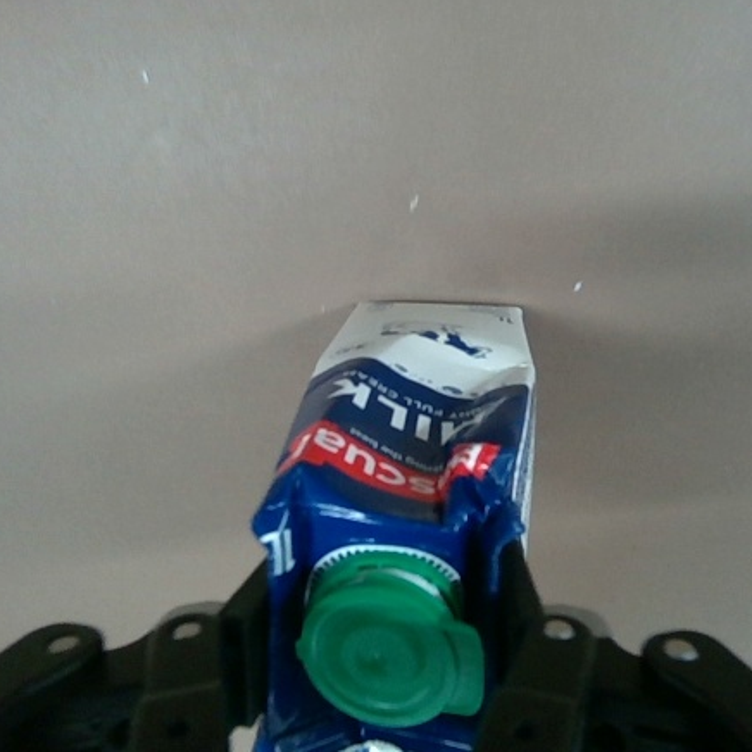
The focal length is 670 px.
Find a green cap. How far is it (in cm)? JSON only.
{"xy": [385, 649], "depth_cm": 12.5}
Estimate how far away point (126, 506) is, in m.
0.34
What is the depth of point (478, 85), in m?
0.29
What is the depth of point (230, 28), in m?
0.28
